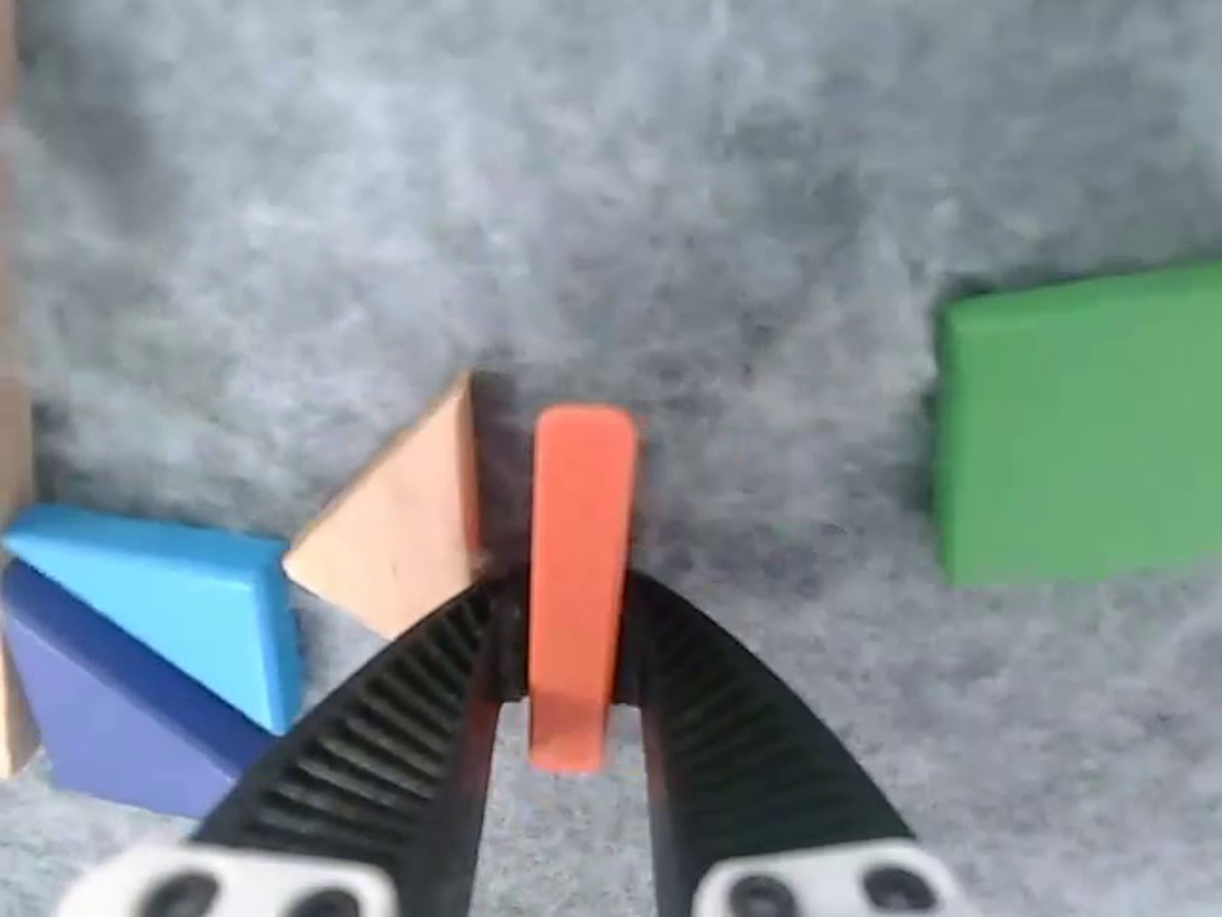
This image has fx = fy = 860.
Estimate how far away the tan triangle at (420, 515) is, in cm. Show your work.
Physical size: about 2.0 cm
Opposite edges: (370, 465), (479, 574)
Size in the image = sqrt((479 - 370)^2 + (574 - 465)^2) = 154 px
Distance = focal length * physical size / size in the image = 860 * 2.0 / 154 = 11.2 cm
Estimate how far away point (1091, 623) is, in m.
0.12
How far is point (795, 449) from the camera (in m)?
0.11
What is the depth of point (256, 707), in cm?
12.8
